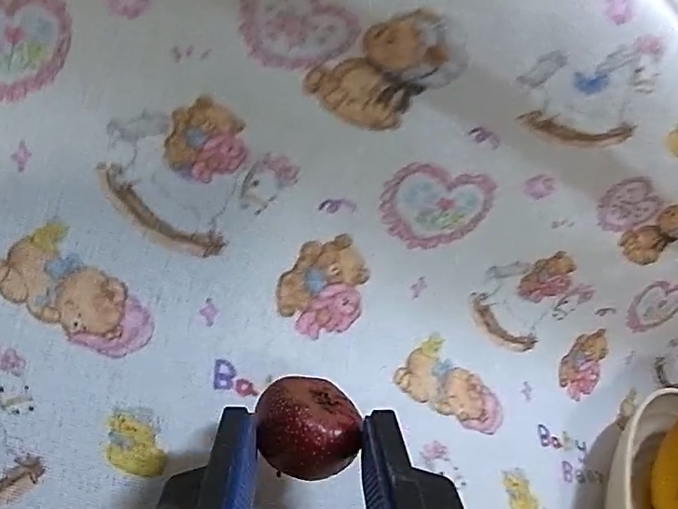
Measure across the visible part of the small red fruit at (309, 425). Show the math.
Actual span ≈ 2.4 cm
Edges: (309, 377), (309, 481)
Apparent span = 481 − 377 = 104 px
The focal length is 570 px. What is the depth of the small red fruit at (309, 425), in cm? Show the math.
Depth = focal length × actual span / apparent span = 570 × 2.4 / 104 = 13.2 cm
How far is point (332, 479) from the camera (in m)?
0.154
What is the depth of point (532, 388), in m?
0.219
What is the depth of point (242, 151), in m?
0.152
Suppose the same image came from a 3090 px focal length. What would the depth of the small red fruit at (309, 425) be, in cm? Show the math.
Depth = focal length × actual span / apparent span = 3090 × 2.4 / 104 = 71.3 cm
